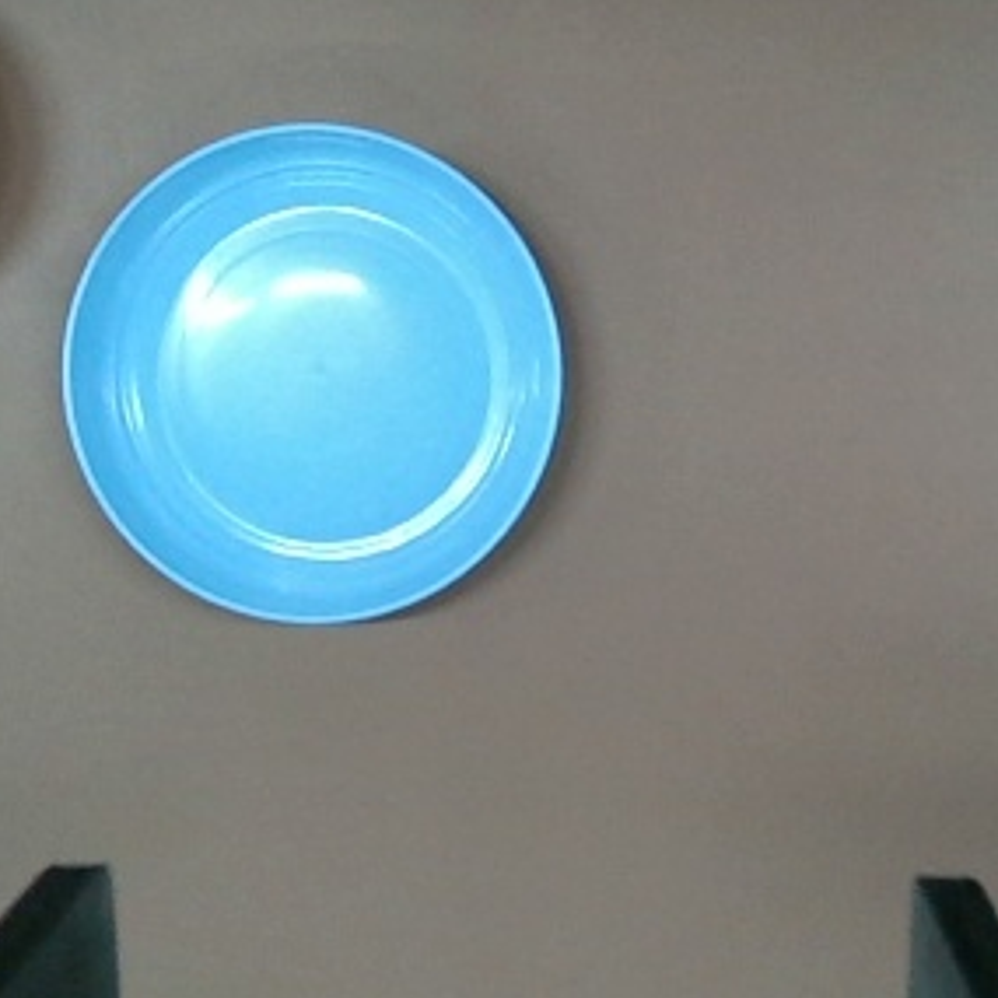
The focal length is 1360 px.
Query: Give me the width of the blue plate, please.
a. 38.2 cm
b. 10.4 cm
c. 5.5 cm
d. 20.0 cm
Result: d
